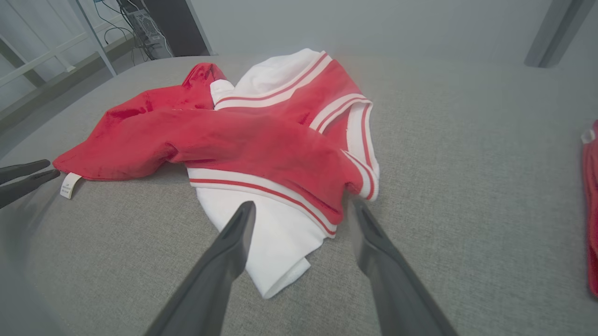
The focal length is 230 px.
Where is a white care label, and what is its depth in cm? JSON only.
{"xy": [71, 178], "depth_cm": 28.0}
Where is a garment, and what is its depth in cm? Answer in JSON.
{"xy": [279, 154], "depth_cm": 17.2}
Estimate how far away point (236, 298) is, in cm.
16.2
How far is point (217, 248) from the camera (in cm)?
7.4
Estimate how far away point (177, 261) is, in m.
0.189
